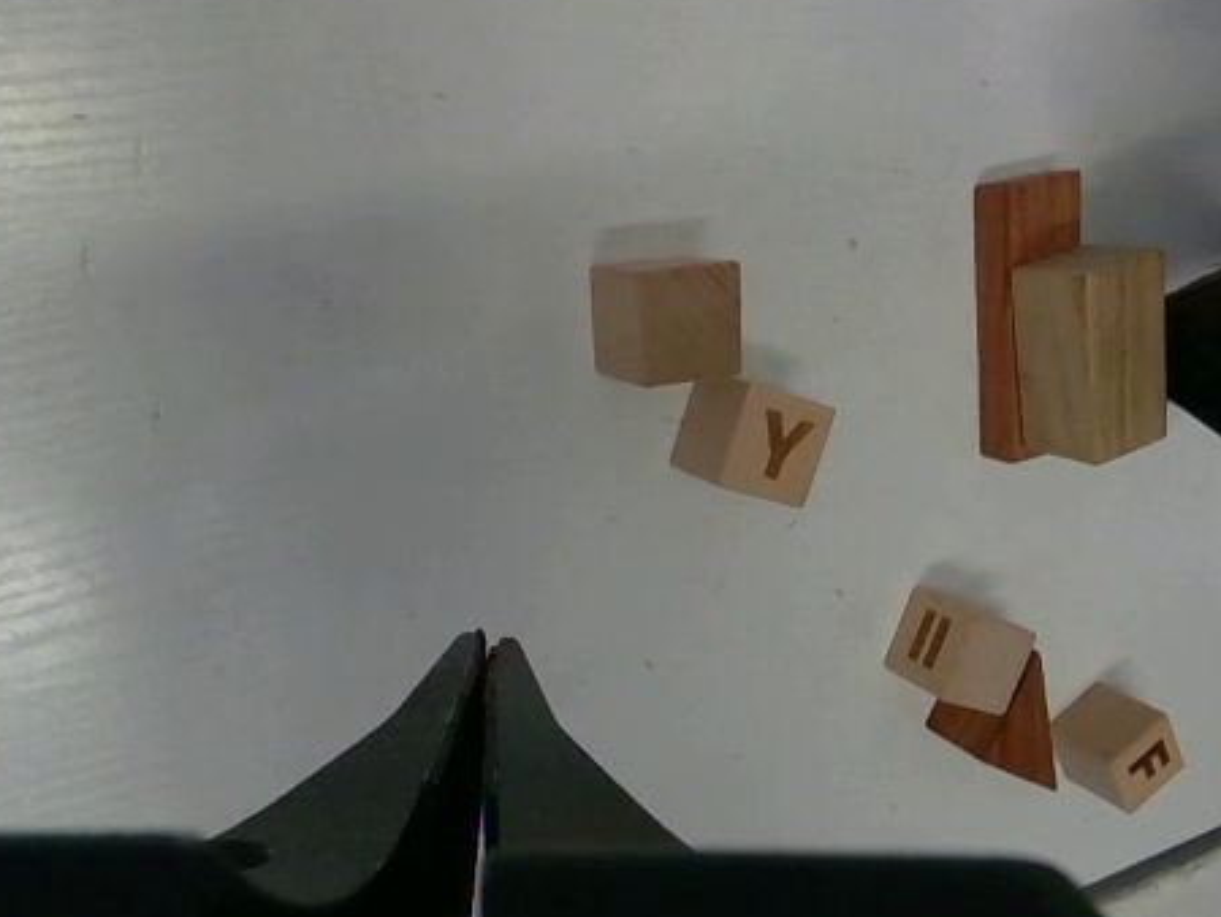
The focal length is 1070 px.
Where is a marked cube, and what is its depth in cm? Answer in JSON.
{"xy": [961, 647], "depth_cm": 34.3}
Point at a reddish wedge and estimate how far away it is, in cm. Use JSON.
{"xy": [999, 728], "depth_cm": 35.8}
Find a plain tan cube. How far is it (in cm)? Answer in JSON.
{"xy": [666, 324], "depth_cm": 27.3}
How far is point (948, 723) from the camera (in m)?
0.375
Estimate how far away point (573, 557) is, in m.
0.314
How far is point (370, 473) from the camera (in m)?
0.285
